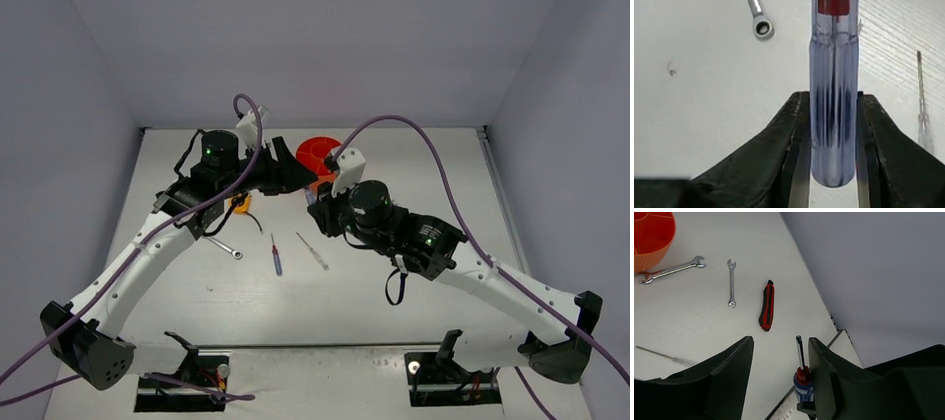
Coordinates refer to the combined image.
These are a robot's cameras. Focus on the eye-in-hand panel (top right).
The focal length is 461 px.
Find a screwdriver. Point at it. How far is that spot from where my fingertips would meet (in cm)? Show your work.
Where the fingertips would meet: at (832, 103), depth ≈ 14.9 cm
Screwdriver: at (833, 58), depth ≈ 13.0 cm
Forward = object depth − fingertip depth = 13.0 − 14.9 = -1.9 cm
Right of the fingertips ≈ 0.0 cm
Down from the fingertips ≈ -1.5 cm
Total distance = √(forward² + right² + down²) = √((-1.9)² + 0.0² + (-1.5)²) = 2.4 cm
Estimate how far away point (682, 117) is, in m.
0.490
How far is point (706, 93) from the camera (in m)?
0.495
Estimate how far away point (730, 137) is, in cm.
47.4
